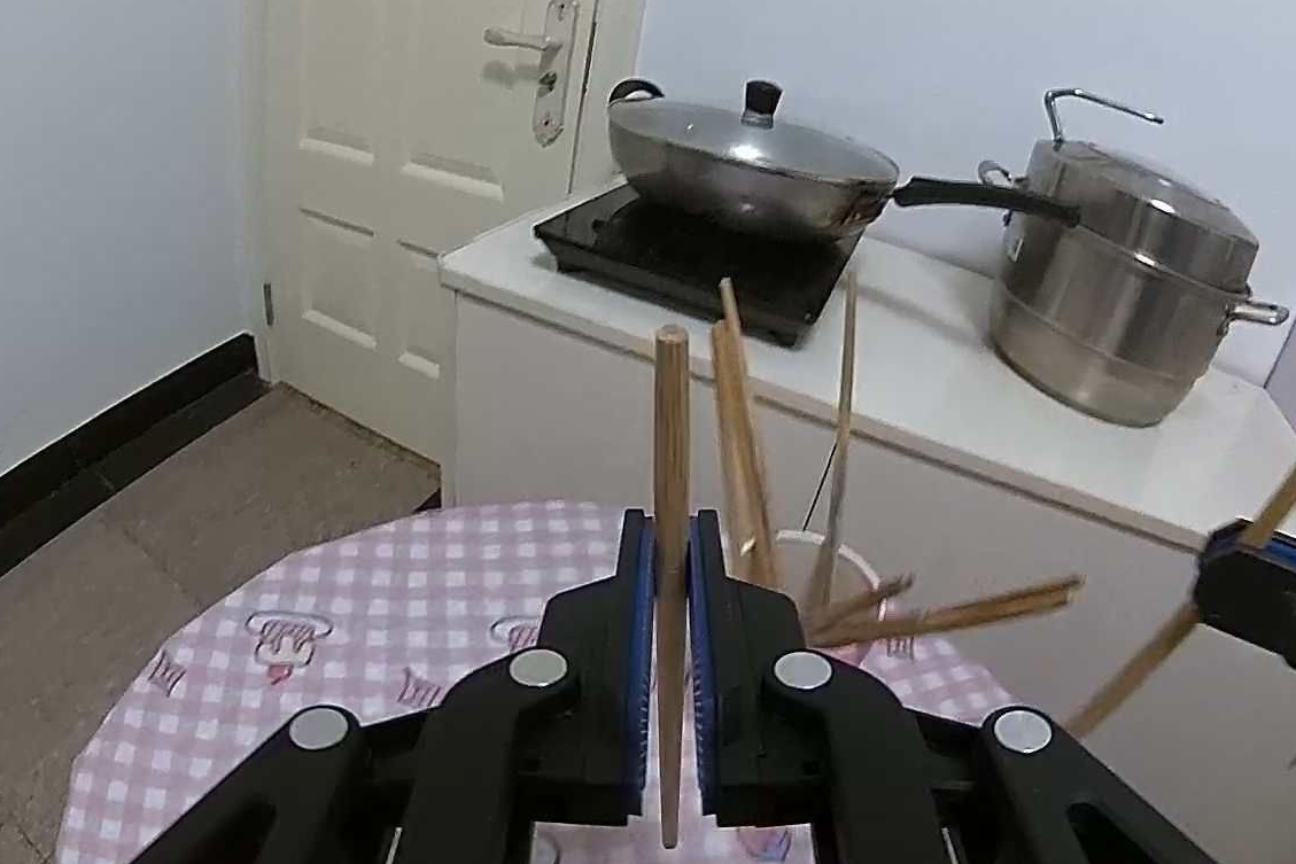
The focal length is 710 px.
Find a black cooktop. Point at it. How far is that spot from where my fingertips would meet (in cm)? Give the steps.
Where the fingertips would meet: pixel (670, 540), depth ≈ 13.1 cm
Black cooktop: pixel (662, 256), depth ≈ 66.4 cm
Forward = object depth - fingertip depth = 66.4 - 13.1 = 53.3 cm
Right of the fingertips ≈ -0.8 cm
Down from the fingertips ≈ -12.7 cm
Straight-line distance = √(forward² + right² + down²) = √(53.3² + (-0.8)² + (-12.7)²) = 54.8 cm
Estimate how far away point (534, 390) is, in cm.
67.0
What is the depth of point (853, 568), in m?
0.34
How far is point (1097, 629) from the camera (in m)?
0.54
